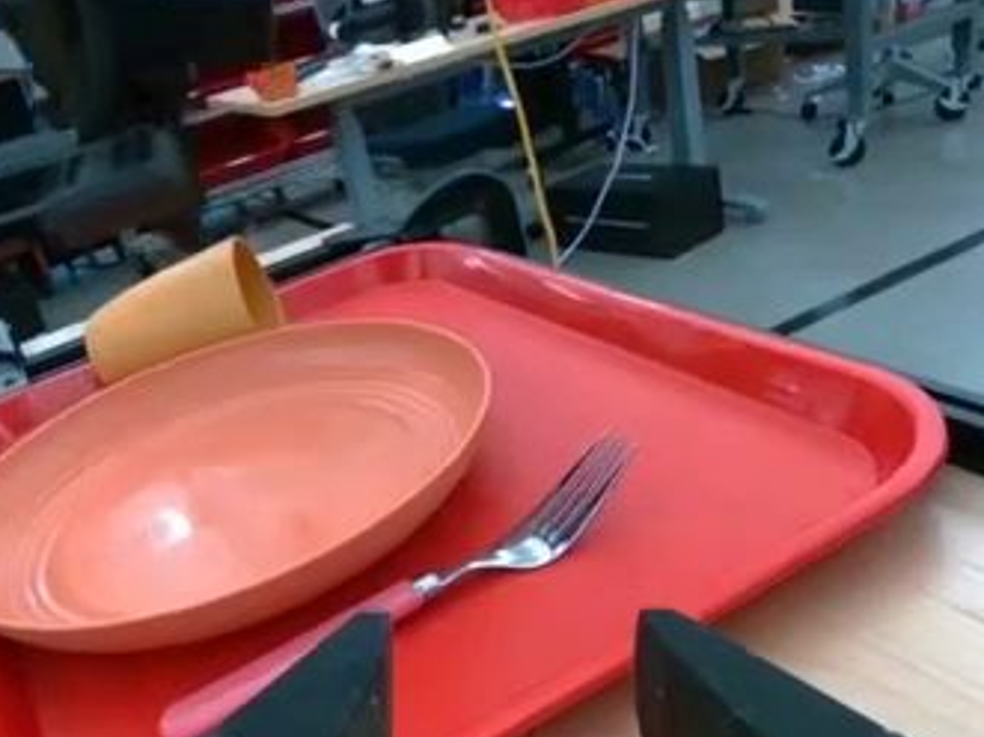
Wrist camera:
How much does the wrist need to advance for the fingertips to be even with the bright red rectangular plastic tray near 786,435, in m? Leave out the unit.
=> 0.267
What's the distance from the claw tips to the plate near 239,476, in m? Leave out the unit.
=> 0.360
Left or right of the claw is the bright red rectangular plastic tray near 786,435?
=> right
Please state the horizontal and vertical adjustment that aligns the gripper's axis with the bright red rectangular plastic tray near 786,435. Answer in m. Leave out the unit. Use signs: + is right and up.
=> (0.135, -0.060)
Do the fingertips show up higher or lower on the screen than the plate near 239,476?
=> Lower
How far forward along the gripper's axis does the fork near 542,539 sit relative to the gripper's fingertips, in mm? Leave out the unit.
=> 228
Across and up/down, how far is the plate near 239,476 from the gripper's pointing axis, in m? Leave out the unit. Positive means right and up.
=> (-0.095, -0.101)
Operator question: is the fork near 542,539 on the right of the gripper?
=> Yes
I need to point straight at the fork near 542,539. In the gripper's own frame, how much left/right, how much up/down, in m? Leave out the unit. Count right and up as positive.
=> (0.035, -0.087)
